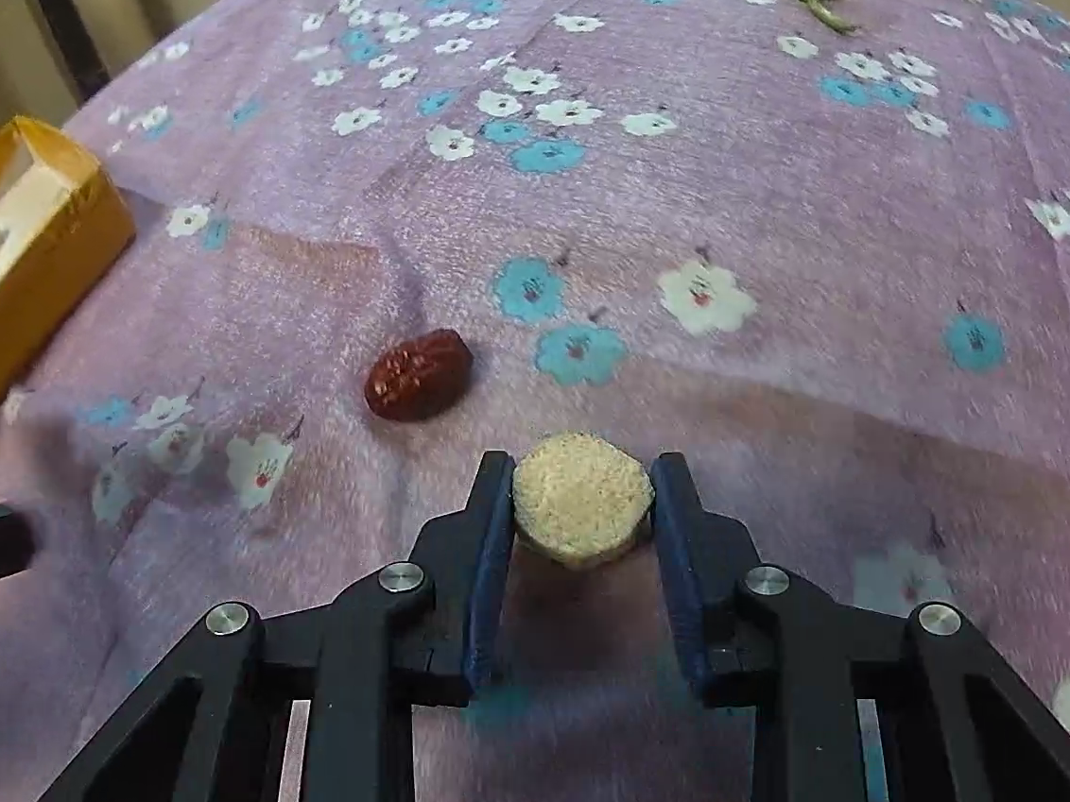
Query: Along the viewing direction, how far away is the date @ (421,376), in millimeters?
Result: I'd estimate 137 mm.
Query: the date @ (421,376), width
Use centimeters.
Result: About 2.0 cm across.
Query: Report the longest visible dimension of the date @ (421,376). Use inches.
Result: Around 1.1 in, longest side.
